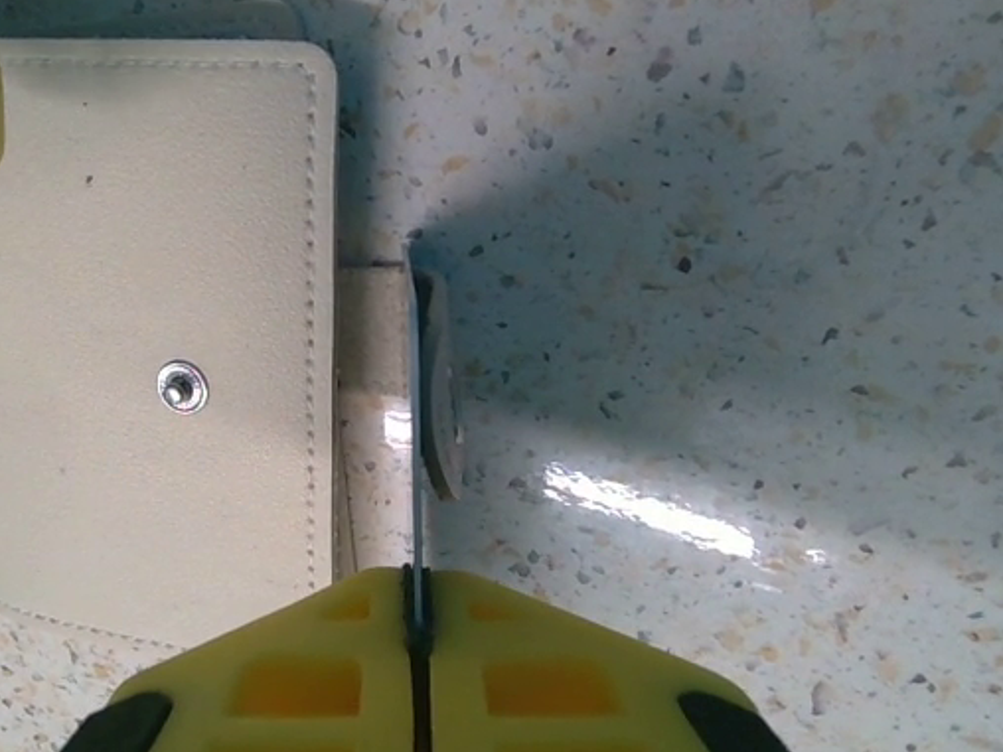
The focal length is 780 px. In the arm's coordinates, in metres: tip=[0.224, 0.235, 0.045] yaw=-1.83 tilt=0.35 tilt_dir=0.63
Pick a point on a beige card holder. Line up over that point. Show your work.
Beige card holder: at (131, 336)
Going straight down, the gripper lands at: (481, 480)
Error right in the image ~ -0.052 m
Error up in the image ~ 0.025 m
Image right, in the arm's axes = (cos(yaw), sin(yaw)) = (cos(-1.83), sin(-1.83)) = (-0.256, -0.967)
Image up, in the arm's axes = (-sin(yaw), cos(yaw)) = (0.967, -0.256)
Move = error right * image right + error up * image up = -0.052 * (-0.256, -0.967) + 0.025 * (0.967, -0.256) = (0.037, 0.044) m
Target = tip + move = (0.224, 0.235) + (0.037, 0.044) = (0.261, 0.279) m
Length of the move = sqrt(0.037**2 + 0.044**2) = 0.057 m
Lined up before moving (within 0.02 m)? 0.057 >= 0.02, so no
